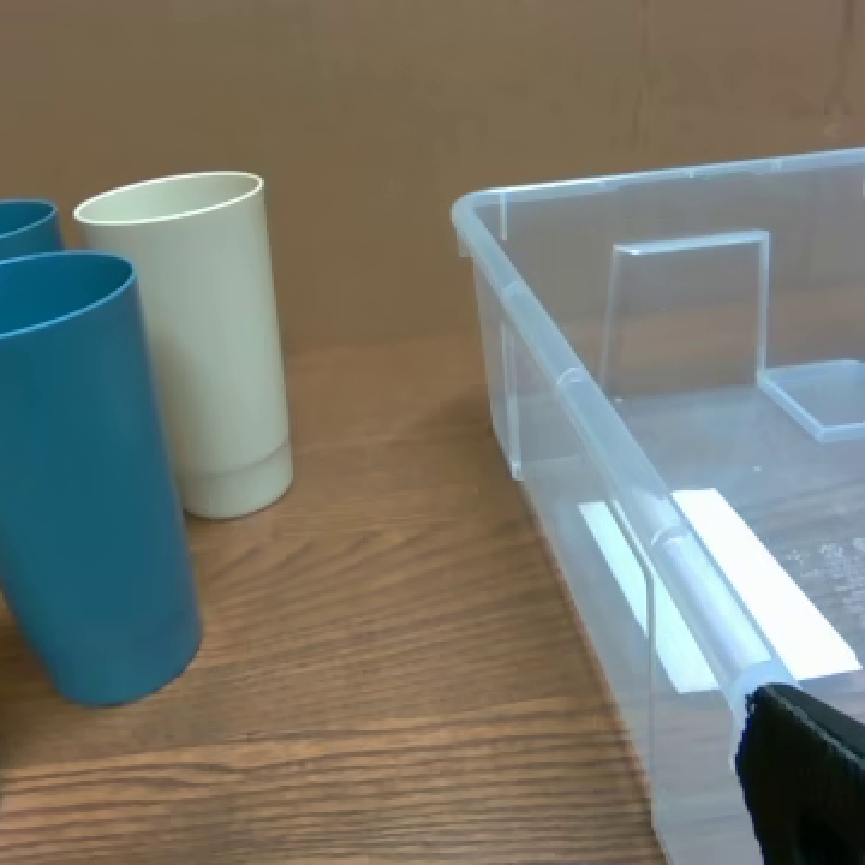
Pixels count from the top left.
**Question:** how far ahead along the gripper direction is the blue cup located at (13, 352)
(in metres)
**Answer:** 0.149 m

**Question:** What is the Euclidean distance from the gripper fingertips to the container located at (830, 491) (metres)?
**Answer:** 0.369 m

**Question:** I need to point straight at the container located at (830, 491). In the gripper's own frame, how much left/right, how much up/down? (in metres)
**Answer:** right 0.230 m, down 0.122 m

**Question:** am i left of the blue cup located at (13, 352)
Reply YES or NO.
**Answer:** NO

